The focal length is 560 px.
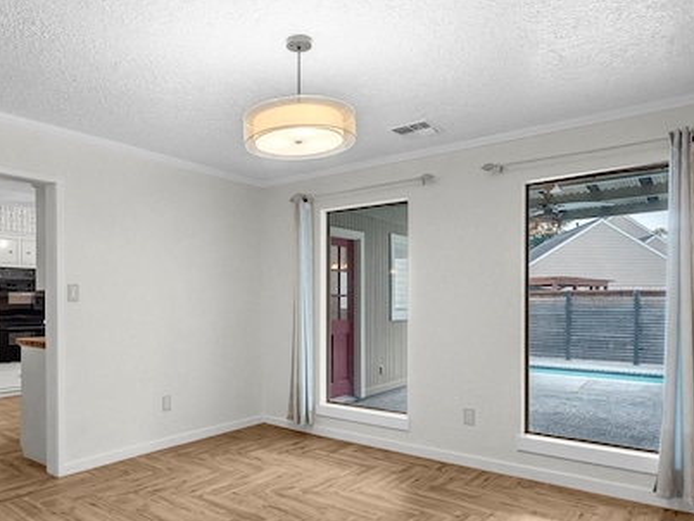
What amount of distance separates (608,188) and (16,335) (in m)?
6.78

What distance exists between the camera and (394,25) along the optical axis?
104 inches

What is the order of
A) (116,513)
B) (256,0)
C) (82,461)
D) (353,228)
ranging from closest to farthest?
(256,0) → (116,513) → (82,461) → (353,228)

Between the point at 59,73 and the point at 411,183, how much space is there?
2793 mm

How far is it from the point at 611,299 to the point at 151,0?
4.21m

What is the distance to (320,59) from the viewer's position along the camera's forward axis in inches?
117

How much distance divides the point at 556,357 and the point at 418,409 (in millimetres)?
1450

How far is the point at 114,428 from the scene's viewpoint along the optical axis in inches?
164

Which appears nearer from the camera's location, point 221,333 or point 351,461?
point 351,461

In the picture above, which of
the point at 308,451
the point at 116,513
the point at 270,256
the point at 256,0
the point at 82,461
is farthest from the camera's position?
the point at 270,256

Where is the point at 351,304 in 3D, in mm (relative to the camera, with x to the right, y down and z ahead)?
(34, 583, 7226)

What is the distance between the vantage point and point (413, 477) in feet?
13.2

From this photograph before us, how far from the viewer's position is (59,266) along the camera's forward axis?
3.85 metres

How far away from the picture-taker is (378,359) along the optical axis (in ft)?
24.9

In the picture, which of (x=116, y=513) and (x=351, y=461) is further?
(x=351, y=461)

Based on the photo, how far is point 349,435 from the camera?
501 centimetres

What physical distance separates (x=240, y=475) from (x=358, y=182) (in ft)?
8.89

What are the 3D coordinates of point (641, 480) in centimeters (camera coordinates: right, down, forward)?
(186, 141, 367)

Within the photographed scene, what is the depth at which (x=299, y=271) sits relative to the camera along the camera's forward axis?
530cm

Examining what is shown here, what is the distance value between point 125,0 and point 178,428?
358 centimetres

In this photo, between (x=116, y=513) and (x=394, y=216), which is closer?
(x=116, y=513)

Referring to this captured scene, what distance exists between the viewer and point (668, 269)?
11.9ft

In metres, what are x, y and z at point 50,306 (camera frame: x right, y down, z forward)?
(-2.16, 0.33, 3.84)
